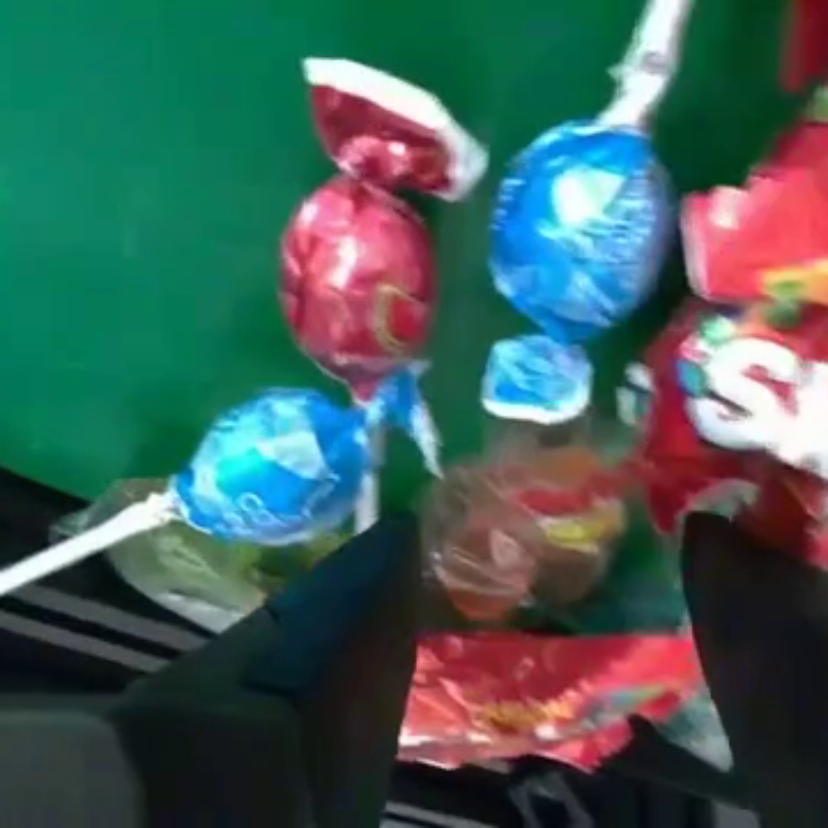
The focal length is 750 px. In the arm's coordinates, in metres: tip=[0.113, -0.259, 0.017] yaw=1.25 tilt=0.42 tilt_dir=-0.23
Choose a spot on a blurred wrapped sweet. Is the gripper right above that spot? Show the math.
Blurred wrapped sweet: at (518, 527)
Going straight down, the gripper lands at: (560, 521)
Error right in the image ≈ -0.007 m
Error up in the image ≈ -0.002 m
Image right, in the arm's axes = (cos(yaw), sin(yaw)) = (cos(1.25), sin(1.25)) = (0.315, 0.949)
Image up, in the arm's axes = (-sin(yaw), cos(yaw)) = (-0.949, 0.315)
Move = error right · image right + error up · image up = -0.007 · (0.315, 0.949) + (-0.002) · (-0.949, 0.315) = (0.000, -0.007) m
Goal = tip + move = (0.113, -0.259) + (0.000, -0.007) = (0.113, -0.266) m
Distance to move = √(0.000² + (-0.007)²) = 0.007 m
Lined up (within 0.02 m)? 0.007 < 0.02, so yes
